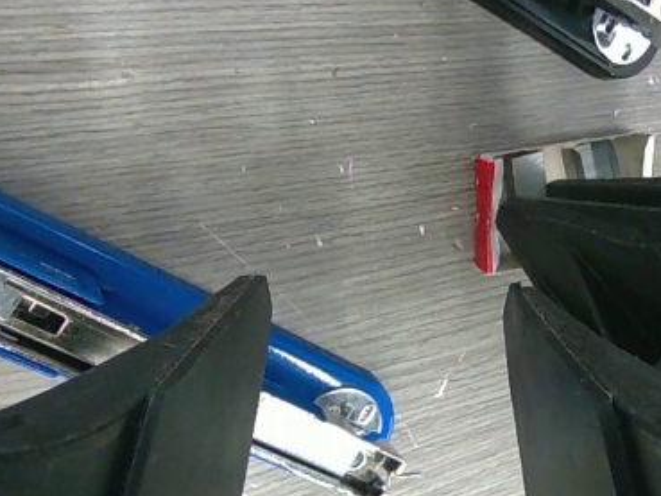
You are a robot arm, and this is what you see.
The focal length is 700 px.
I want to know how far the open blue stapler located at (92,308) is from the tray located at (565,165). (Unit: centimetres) roughly 15 cm
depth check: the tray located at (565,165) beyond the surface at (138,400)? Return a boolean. true
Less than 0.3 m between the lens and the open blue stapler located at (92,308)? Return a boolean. true
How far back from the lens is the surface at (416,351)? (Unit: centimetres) Approximately 23 cm.
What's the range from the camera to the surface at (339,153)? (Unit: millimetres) It's about 205 mm away.
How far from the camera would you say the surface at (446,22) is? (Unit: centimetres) About 21 cm from the camera.
